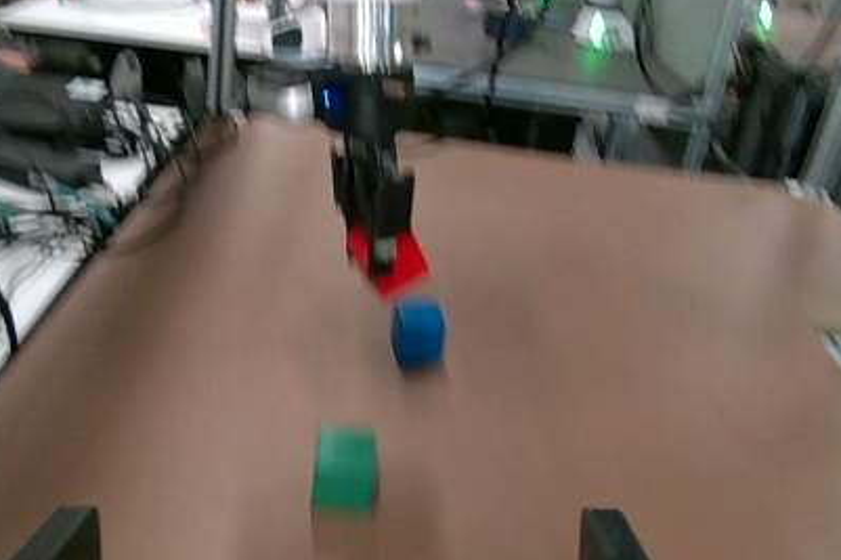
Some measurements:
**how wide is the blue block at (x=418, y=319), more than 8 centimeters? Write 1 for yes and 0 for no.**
0

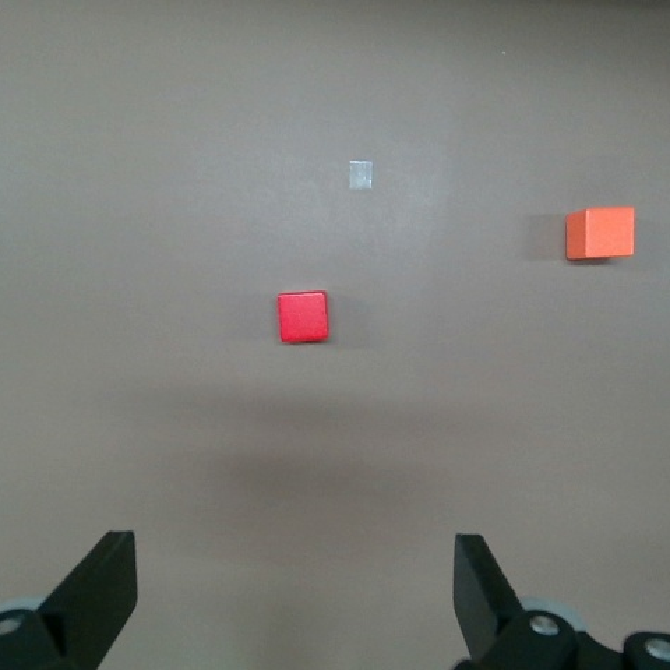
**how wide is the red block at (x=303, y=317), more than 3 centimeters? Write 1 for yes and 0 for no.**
1

